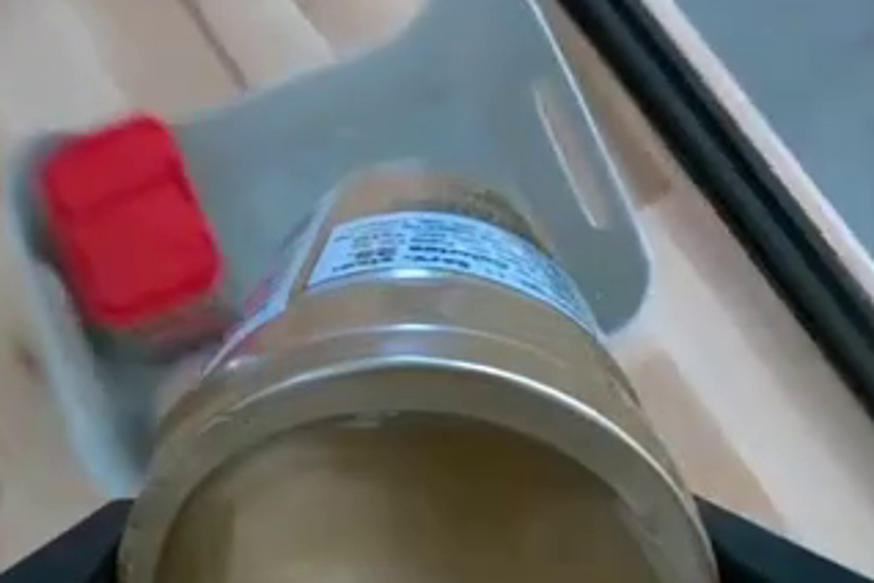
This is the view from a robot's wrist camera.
To pick up the red lid, how wide is it across?
(A) 3 cm
(B) 5 cm
B
camera to the red lid distance pls
(A) 63 cm
(B) 6 cm
(C) 14 cm
(D) 29 cm
D
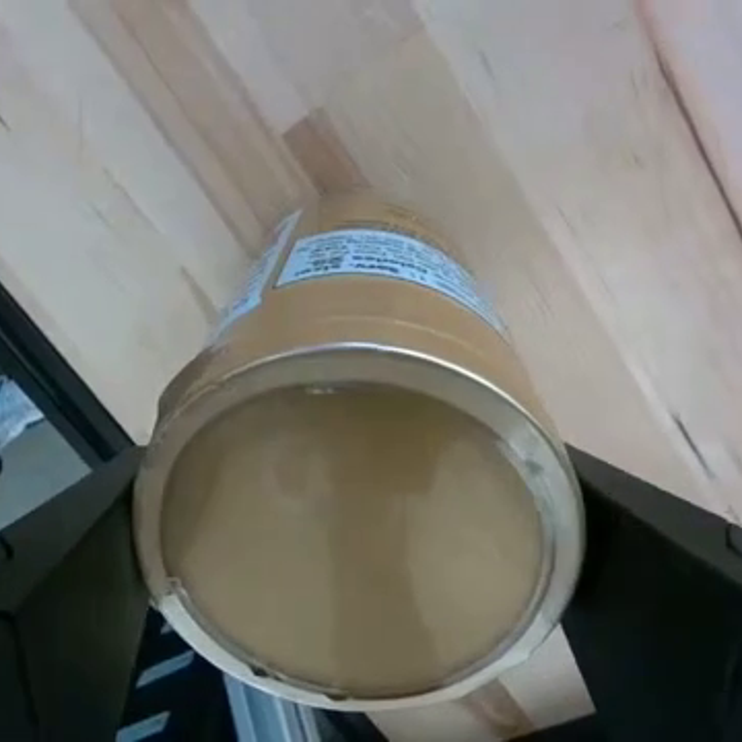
To pick up the tan jar, how wide is it across?
(A) 9 cm
(B) 6 cm
(C) 4 cm
B
camera to the tan jar distance pls
(A) 9 cm
(B) 14 cm
A
